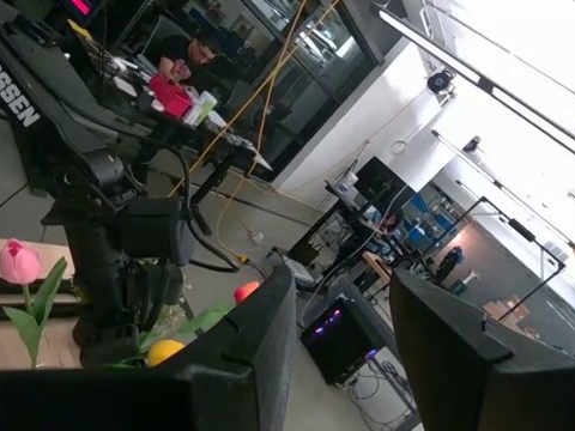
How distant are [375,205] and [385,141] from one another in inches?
93.90

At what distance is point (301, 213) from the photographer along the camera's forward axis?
19.263 feet

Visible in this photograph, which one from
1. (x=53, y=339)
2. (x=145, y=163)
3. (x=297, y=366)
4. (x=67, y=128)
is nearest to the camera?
(x=67, y=128)

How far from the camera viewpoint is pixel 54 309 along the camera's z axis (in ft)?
2.24

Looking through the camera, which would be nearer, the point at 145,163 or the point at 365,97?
the point at 145,163

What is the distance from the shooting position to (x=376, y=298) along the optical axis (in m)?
3.51

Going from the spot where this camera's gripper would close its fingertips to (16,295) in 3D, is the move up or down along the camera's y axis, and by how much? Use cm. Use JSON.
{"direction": "down", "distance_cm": 11.5}

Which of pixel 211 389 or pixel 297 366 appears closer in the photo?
pixel 211 389

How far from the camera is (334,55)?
4.79 metres

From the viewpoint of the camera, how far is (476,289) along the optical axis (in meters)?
3.92

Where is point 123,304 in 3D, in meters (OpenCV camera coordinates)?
(-0.188, 0.103, 0.459)

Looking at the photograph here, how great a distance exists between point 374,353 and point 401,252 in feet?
3.22

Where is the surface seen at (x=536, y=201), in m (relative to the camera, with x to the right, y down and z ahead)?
(2.969, -0.166, 4.428)

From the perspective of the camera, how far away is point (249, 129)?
140.93 inches

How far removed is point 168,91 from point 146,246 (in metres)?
2.16

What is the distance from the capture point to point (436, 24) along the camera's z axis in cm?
436.3

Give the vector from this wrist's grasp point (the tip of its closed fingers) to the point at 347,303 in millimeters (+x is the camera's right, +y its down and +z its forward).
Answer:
(460, 668, 2902)

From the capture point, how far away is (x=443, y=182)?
500.2 centimetres

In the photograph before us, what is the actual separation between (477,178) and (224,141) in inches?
136.23

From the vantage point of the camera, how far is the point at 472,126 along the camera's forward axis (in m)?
4.94

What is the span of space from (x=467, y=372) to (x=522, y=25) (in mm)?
4181

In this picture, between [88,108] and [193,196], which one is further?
[193,196]

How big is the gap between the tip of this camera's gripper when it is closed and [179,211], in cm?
34.3

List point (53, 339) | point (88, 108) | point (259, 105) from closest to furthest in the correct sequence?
point (53, 339), point (88, 108), point (259, 105)

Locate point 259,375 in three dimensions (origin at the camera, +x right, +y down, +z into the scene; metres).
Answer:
(-0.004, 0.025, 0.062)

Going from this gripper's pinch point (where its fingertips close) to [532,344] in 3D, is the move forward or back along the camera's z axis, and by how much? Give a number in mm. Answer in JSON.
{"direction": "back", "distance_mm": 46}

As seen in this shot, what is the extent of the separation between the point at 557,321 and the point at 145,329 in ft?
16.21
